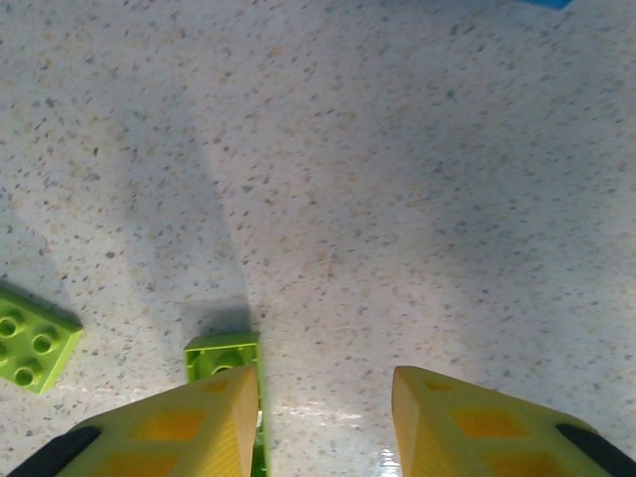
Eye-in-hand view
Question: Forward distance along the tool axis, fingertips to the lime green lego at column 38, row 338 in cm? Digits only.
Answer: 6.4

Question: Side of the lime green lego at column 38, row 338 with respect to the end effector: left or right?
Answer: left

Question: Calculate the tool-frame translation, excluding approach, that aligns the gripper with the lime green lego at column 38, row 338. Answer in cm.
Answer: 12.5 left and 4.0 down

